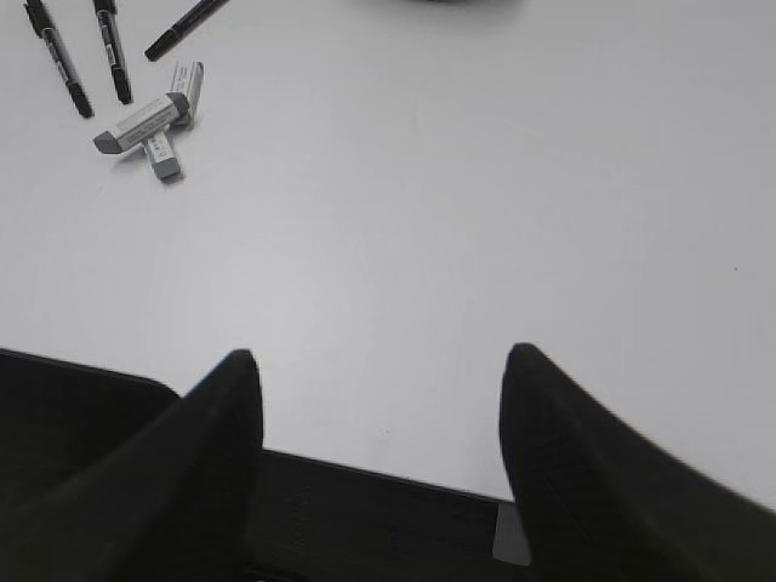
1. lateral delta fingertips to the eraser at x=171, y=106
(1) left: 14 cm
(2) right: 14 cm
(1)
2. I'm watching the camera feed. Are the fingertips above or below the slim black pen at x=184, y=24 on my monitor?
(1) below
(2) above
(1)
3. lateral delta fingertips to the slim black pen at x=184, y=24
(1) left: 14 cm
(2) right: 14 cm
(1)
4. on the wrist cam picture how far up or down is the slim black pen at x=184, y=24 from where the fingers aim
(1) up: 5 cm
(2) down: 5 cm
(1)
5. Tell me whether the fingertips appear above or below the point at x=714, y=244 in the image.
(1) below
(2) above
(1)
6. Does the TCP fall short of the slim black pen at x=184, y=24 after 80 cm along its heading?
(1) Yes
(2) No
(2)
